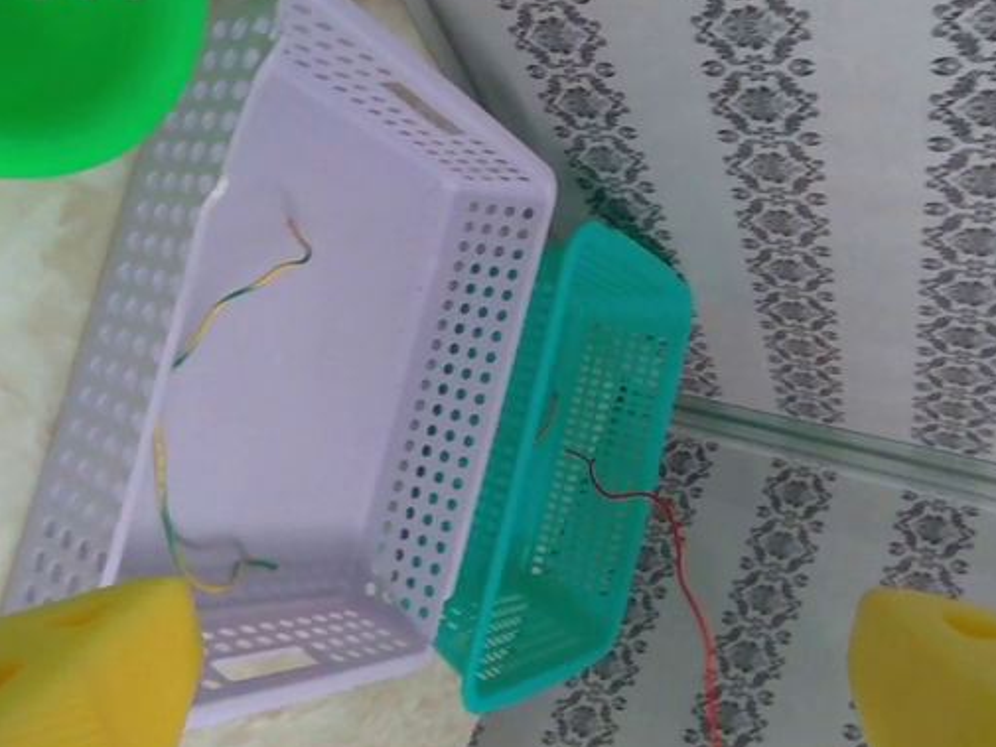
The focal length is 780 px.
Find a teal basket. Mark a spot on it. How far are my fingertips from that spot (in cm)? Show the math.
Where the fingertips would meet: pixel (526, 622), depth ≈ 9.4 cm
Teal basket: pixel (535, 610), depth ≈ 70.9 cm
Ahead = object depth - fingertip depth = 70.9 - 9.4 = 61.5 cm
Right of the fingertips ≈ 1.4 cm
Down from the fingertips ≈ 21.3 cm
Distance = √(ahead² + right² + down²) = √(61.5² + 1.4² + 21.3²) = 65.1 cm
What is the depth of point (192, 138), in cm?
34.1
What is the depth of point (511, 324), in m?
0.529
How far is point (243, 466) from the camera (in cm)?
45.2
